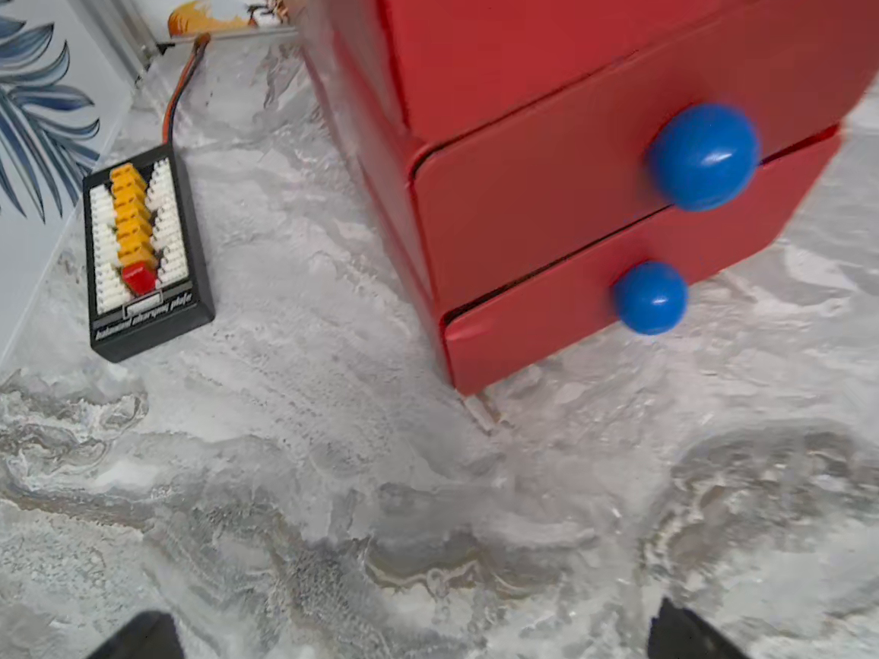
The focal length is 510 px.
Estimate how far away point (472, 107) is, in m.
0.13
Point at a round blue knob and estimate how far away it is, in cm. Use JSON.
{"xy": [703, 156], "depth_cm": 15.7}
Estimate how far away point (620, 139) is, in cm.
16.0
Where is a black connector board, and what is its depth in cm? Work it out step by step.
Location: (146, 249)
Opposite edges: (88, 263), (200, 240)
Apparent span = √((200 − 88)² + (263 − 240)²) = 114 px
Physical span ≈ 7.3 cm
Distance from the camera = focal length × physical span ÷ apparent span = 510 × 7.3 ÷ 114 = 32.7 cm
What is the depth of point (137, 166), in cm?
35.7
